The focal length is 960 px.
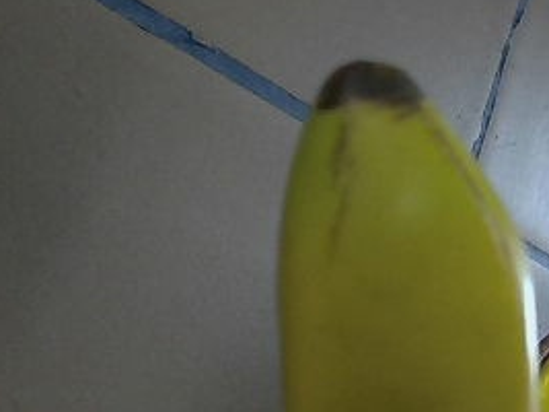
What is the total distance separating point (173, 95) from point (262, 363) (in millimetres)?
159

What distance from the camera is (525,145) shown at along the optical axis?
2.234 feet

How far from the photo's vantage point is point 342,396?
0.110 metres

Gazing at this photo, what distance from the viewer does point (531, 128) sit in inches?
26.84

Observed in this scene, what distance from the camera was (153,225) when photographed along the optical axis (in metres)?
0.427

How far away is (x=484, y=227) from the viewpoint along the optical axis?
0.122m

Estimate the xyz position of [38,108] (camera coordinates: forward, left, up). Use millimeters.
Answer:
(370, 91, 38)

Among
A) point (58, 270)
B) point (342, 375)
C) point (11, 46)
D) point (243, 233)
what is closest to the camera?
point (342, 375)

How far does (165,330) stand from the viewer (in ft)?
1.464

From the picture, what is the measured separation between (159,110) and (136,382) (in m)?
0.123

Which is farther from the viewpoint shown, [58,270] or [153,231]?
[153,231]

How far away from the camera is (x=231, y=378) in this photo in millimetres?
488

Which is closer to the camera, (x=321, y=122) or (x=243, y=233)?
(x=321, y=122)

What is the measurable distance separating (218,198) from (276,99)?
5.8 cm

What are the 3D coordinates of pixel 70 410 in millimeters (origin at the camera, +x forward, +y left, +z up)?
(414, 85, -85)

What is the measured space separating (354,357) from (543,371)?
60.0cm

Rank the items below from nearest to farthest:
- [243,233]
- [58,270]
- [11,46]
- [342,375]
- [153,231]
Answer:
1. [342,375]
2. [11,46]
3. [58,270]
4. [153,231]
5. [243,233]

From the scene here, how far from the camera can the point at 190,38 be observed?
0.421m

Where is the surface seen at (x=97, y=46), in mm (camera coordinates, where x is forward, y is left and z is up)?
(384, 71, 64)

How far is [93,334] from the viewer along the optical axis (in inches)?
16.34

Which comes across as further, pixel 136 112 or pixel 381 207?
pixel 136 112

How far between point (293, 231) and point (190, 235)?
32.2 centimetres
